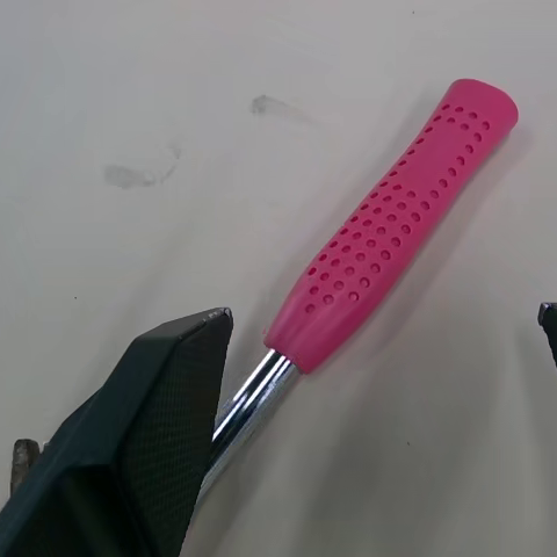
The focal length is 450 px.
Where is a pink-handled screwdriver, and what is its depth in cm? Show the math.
Pixel: (354, 272)
Opposite edges: (309, 265), (369, 313)
Apparent size = √((369 - 309)² + (313 - 265)²) = 77 px
Physical size ≈ 2.0 cm
Distance = focal length · physical size / apparent size = 450 · 2.0 / 77 = 11.7 cm
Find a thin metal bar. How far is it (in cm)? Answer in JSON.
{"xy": [238, 420], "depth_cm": 10.9}
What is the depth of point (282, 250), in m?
0.134
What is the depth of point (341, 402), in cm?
11.2
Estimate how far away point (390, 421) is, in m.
0.109
